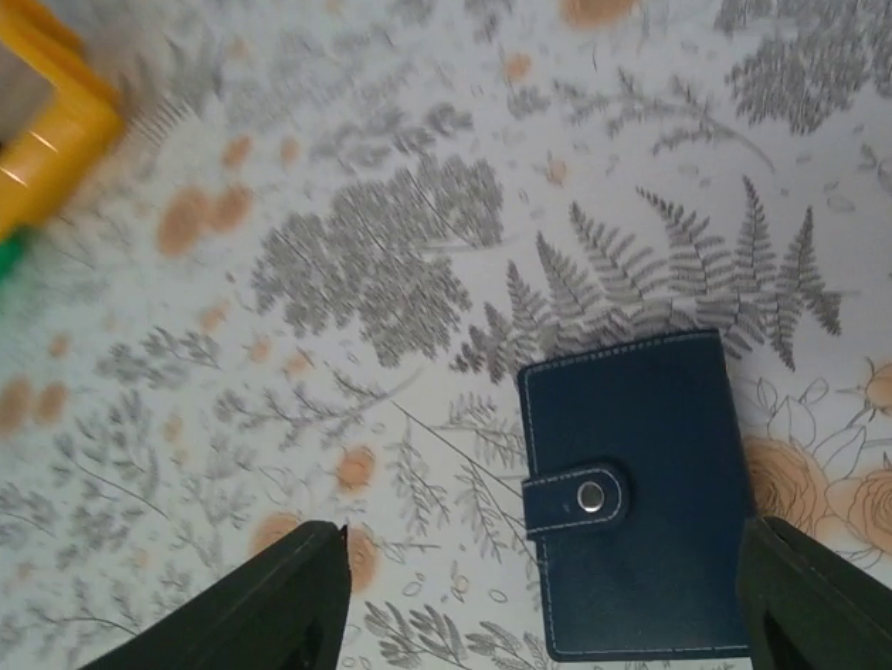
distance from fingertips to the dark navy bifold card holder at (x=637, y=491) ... 4.5 inches
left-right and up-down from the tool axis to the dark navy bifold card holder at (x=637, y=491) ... right: 1.1 inches and down: 2.5 inches
